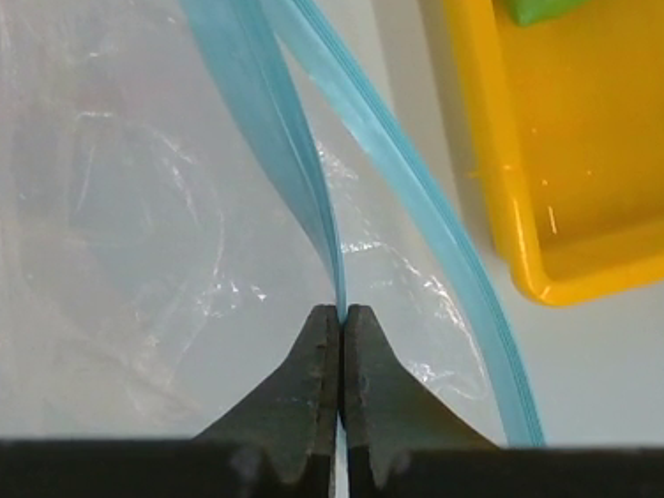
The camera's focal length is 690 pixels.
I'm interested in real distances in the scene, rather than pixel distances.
[INFO] the spot at column 7, row 154 distance from the spot at column 339, row 30: 167 millimeters
[INFO] real distance the spot at column 546, row 463 to the spot at column 525, row 129: 332 millimeters
[INFO] distance camera to the spot at column 75, row 232: 332 millimeters
[INFO] the spot at column 546, row 463 depth estimate: 33 millimeters
[INFO] Distance (the spot at column 145, row 219, the spot at column 75, row 232): 34 millimeters
[INFO] the spot at column 145, row 219 depth value: 337 millimeters
